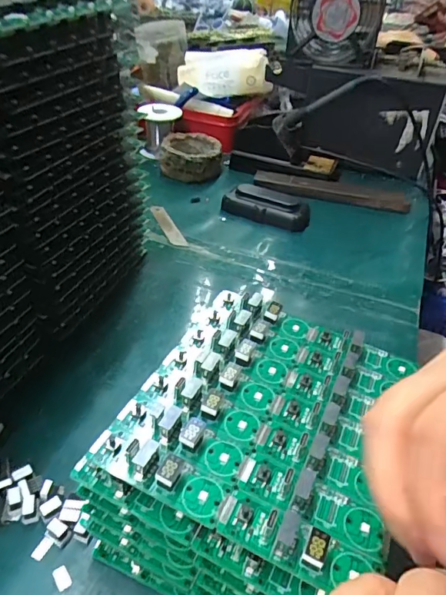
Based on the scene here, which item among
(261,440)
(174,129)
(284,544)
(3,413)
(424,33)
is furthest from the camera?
(424,33)

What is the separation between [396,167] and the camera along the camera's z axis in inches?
25.83

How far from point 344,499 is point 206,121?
0.59 m

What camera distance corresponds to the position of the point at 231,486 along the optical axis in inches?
8.20

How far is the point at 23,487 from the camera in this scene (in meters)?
0.28

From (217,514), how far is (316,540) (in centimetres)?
4.3

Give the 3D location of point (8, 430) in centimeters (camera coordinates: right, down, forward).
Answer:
(-14.8, 9.1, 31.4)

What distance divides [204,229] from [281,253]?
0.323 feet

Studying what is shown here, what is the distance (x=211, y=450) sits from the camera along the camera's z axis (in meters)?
0.22

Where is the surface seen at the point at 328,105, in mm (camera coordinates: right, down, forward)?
(146, -265, 629)

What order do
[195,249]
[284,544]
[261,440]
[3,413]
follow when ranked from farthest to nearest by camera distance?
1. [195,249]
2. [3,413]
3. [261,440]
4. [284,544]

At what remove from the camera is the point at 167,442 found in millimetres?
222

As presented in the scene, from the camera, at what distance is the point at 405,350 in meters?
0.40

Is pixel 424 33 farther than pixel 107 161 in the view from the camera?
Yes

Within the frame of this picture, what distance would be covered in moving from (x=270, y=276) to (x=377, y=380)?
224mm

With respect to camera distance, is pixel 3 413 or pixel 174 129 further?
pixel 174 129

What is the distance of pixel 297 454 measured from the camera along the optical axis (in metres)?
0.22

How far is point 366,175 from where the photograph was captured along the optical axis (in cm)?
66.5

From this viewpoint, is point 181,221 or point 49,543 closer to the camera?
point 49,543

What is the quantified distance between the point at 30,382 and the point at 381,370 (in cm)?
25.4

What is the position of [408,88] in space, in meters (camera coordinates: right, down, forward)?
(0.241, -0.271, 0.589)

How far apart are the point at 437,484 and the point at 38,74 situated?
0.988ft

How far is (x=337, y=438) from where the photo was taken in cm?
23.5
